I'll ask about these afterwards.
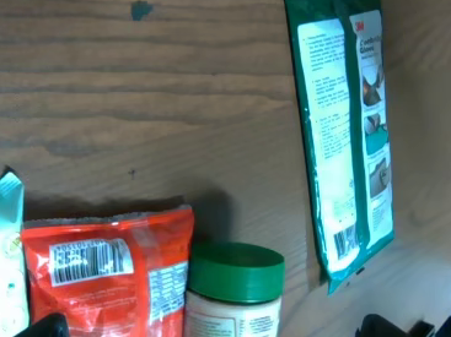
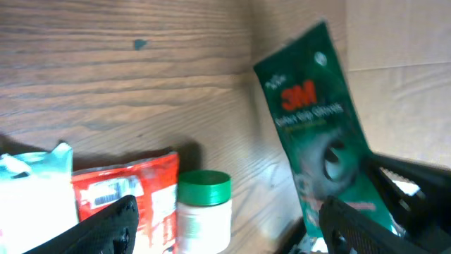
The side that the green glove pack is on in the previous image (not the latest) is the right.
